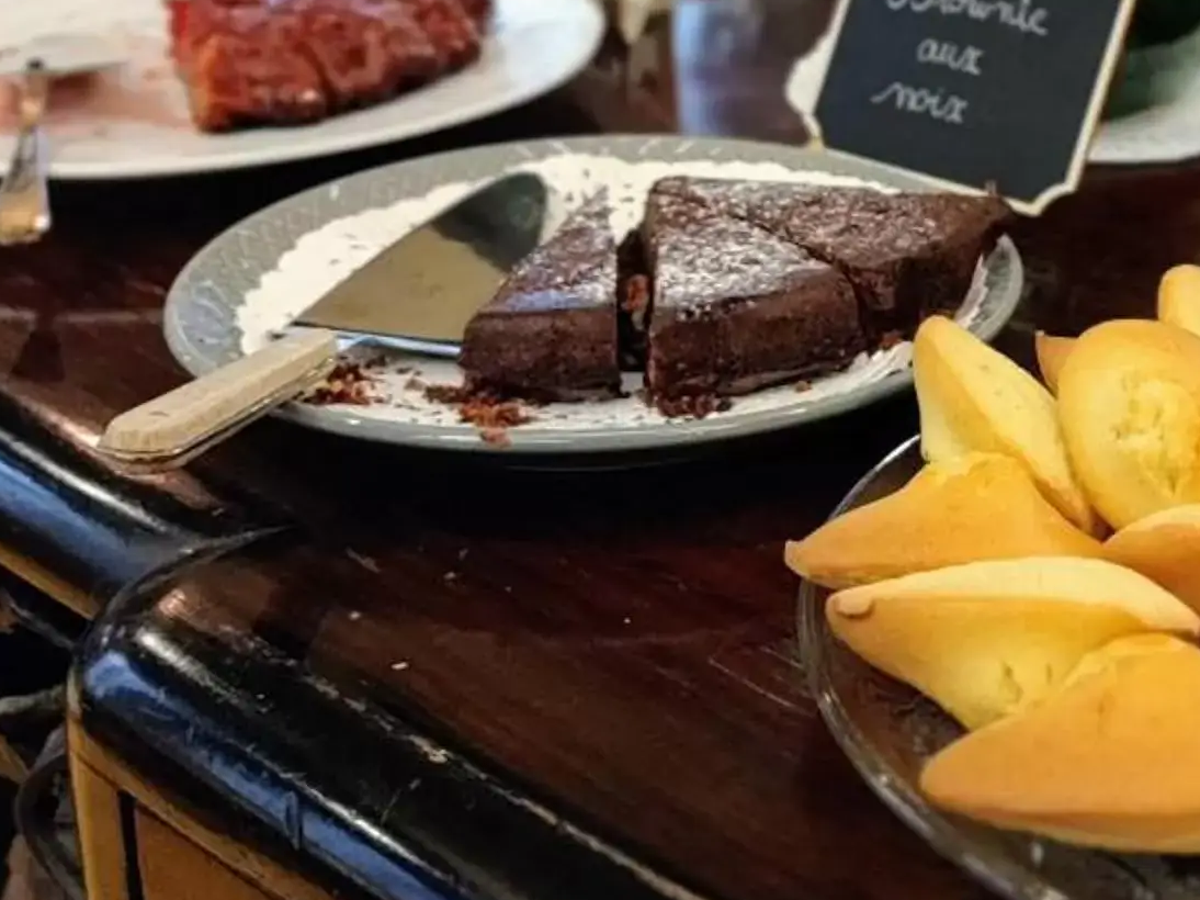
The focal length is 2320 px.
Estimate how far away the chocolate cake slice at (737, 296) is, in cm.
61.4
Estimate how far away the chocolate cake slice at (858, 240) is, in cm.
65.4
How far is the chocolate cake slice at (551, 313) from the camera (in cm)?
61.0
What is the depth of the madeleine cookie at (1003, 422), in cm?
53.7
